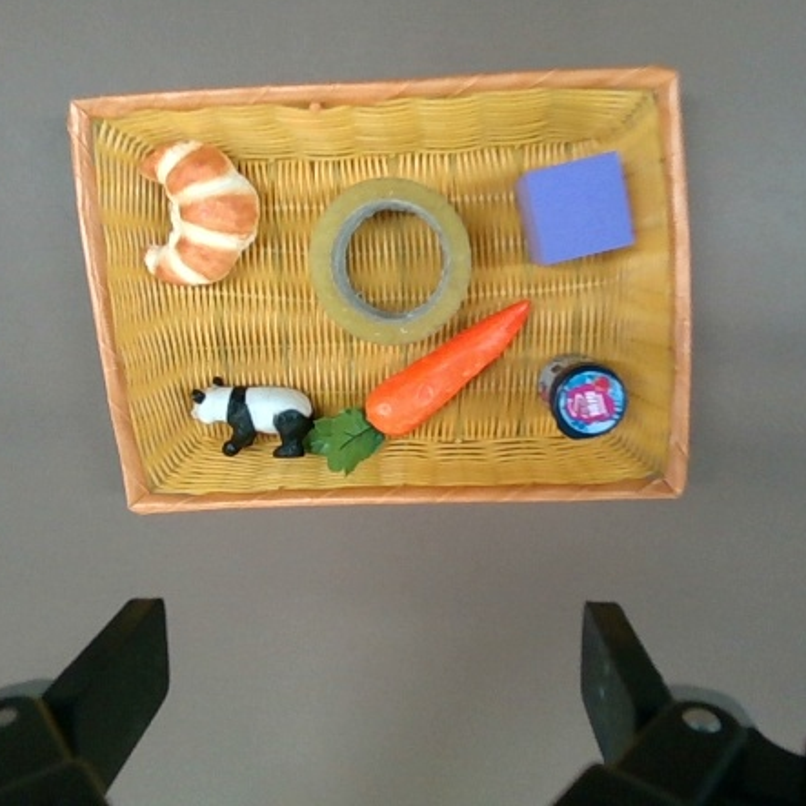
Suppose the croissant is dragged straight away from the orange toy carrot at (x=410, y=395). Which way does it move in the camera's view, left or right?
A: right B: left
B
Counting everything to the gripper's right as seen by the camera, is the croissant one of the things counted?
A: yes B: no
B
